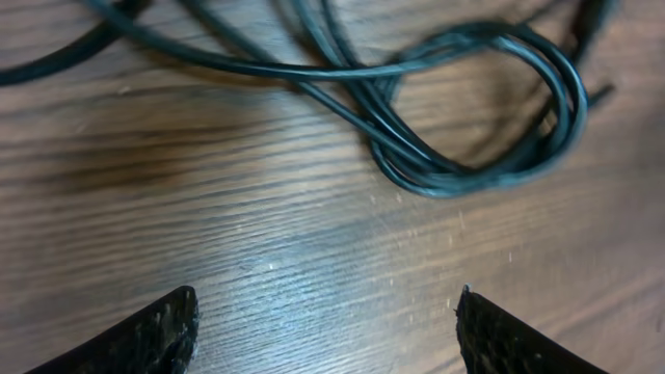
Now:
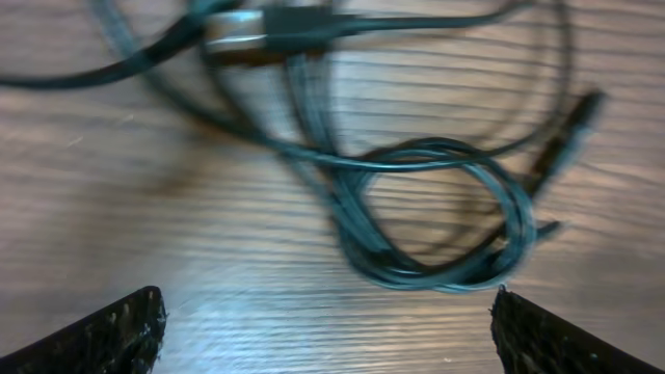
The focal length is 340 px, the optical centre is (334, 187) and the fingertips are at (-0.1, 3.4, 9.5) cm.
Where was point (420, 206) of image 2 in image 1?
[454, 107]
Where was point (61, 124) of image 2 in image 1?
[61, 112]
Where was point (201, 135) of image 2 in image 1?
[207, 88]
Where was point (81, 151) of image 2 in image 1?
[91, 137]
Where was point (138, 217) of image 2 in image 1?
[168, 189]
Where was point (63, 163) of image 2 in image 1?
[78, 153]
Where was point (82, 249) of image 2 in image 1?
[120, 234]
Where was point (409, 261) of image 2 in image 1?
[454, 166]
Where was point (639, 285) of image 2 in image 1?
out of view
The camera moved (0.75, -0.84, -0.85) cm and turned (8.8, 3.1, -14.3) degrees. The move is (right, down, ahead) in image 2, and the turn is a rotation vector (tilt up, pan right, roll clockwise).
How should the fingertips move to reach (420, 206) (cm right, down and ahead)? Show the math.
In image 1: (454, 107)
Lens distortion: small
Corrected for the turn = (454, 107) rotated by (-8.8, -3.1, 14.3) degrees = (441, 189)
Parallax in x = 441 - 420 = 21 px
Pixels from centre = 441 - 334 = 107 px
Depth = (focal length * move right - pixels from centre * move ahead) / parallax = (340 * 0.75 - 107 * (-0.85)) / 21 = (255 - (-90.95)) / 21 = 345.95 / 21 = 16.5 cm
Right of the camera = (x - centre x) * depth / focal length = (420 - 334) * 16.5 / 340 = 4.2 cm
Down from the camera = (y - centre y) * depth / focal length = (206 - 187) * 16.5 / 340 = 0.9 cm
Offset = (right, down, depth) - fingertips = (4.2, 0.9, 16.5) - (-0.1, 3.4, 9.5) = (4.3, -2.5, 7.0) cm
Between the fingers? no
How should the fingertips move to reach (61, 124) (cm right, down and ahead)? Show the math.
In image 1: (61, 112)
Lens distortion: small
Corrected for the turn = (61, 112) rotated by (-8.8, -3.1, 14.3) degrees = (62, 96)
Parallax in y = 96 - 124 = -28 px
Pixels from centre = 96 - 187 = -91 px
Depth = (focal length * move down - pixels from centre * move ahead) / parallax = (340 * (-0.84) - (-91) * (-0.85)) / (-28) = (-285.6 - 77.35) / (-28) = -362.95 / (-28) = 13.0 cm
Right of the camera: about -10.6 cm
Down from the camera: about -2.5 cm
Offset = (right, down, depth) - fingertips = (-10.6, -2.5, 13.0) - (-0.1, 3.4, 9.5) = (-10.5, -5.9, 3.5) cm
Between the fingers? no
